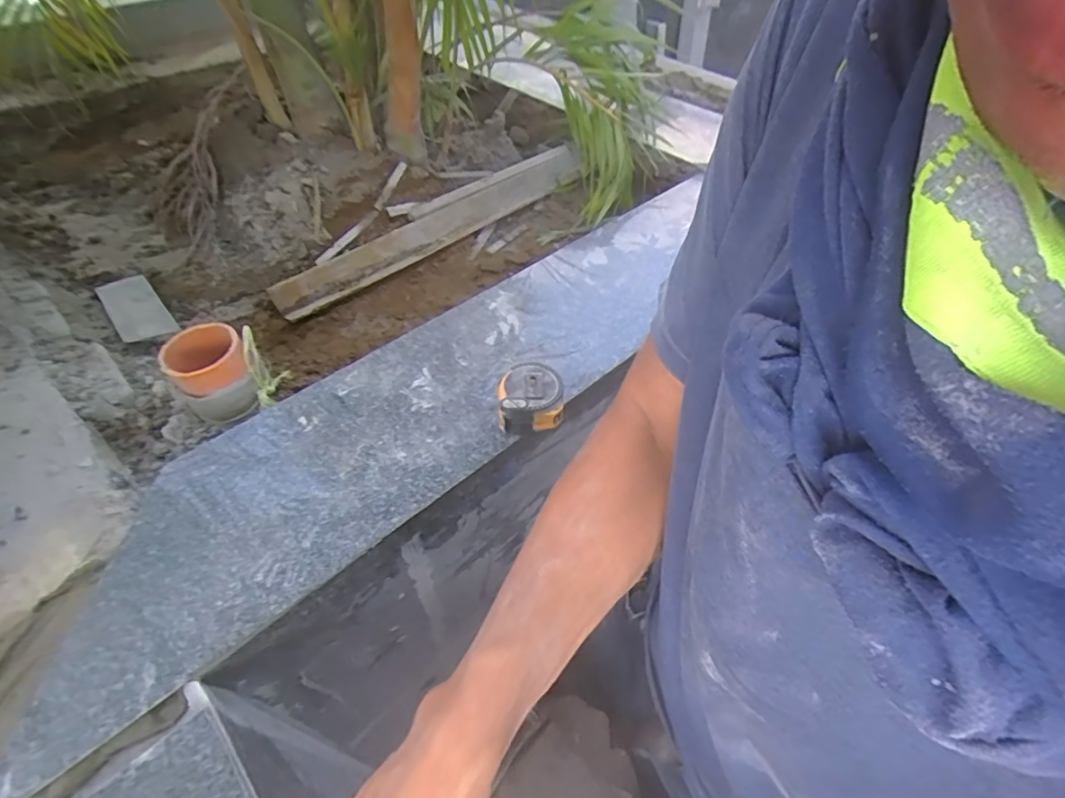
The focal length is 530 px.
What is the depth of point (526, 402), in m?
0.541
